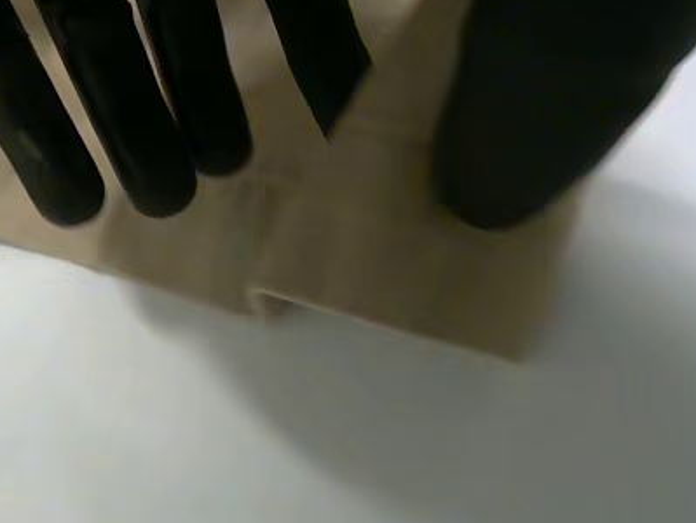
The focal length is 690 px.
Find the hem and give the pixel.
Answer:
[405,251]

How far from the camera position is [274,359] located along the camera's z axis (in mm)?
133

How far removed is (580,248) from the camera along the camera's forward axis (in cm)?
12.3

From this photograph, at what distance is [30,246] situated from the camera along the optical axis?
0.174 meters

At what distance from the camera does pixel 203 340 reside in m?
0.141

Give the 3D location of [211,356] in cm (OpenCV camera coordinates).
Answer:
(-2.8, 1.9, 13.9)

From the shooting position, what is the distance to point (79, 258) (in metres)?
0.166

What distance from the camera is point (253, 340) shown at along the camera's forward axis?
13.7cm

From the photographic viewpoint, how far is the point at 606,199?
126 mm

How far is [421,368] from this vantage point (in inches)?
4.84

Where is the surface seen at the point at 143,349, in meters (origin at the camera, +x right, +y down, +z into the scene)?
(-0.044, 0.019, 0.145)
